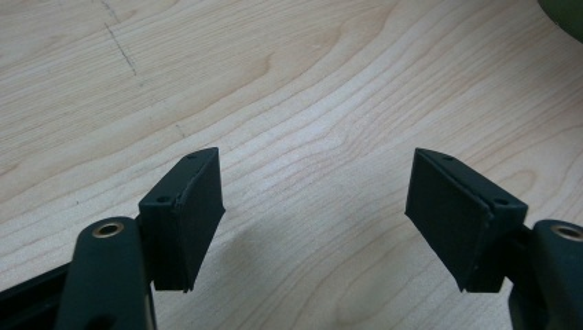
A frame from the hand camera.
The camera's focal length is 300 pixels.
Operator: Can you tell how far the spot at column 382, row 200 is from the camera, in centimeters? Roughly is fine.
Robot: ~12 centimeters
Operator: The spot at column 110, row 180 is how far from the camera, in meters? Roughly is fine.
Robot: ~0.13 meters
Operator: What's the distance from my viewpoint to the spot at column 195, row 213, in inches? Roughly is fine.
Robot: ~3 inches
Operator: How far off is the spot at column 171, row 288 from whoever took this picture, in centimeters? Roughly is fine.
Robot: ~7 centimeters
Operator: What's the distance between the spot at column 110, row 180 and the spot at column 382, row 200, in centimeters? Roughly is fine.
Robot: ~12 centimeters
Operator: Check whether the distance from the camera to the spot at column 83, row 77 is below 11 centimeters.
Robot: nope
